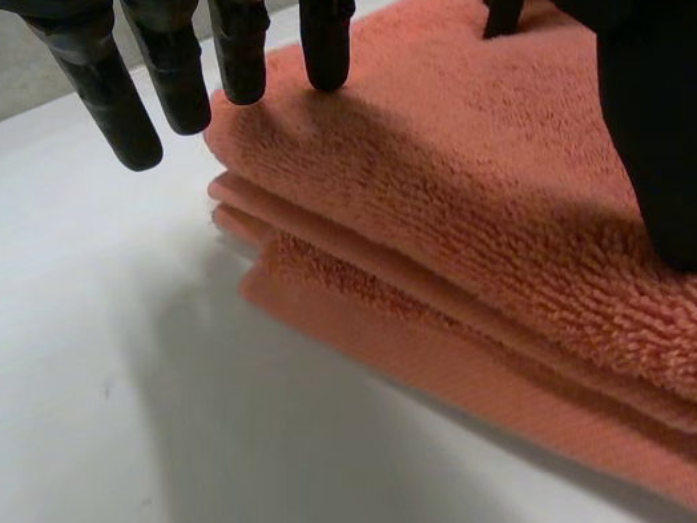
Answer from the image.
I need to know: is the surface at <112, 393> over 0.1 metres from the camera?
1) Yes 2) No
1) Yes

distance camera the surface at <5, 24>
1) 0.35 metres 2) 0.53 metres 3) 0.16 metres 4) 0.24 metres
2) 0.53 metres

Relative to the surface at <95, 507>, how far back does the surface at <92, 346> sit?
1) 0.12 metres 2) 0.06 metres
2) 0.06 metres

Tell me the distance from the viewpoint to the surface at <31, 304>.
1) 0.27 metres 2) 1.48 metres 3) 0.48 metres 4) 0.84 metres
1) 0.27 metres

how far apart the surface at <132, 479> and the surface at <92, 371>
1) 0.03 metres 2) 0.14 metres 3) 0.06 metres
3) 0.06 metres

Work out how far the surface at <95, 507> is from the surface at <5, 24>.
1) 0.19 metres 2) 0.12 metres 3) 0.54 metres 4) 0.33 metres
3) 0.54 metres

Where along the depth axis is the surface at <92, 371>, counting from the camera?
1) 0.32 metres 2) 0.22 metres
2) 0.22 metres

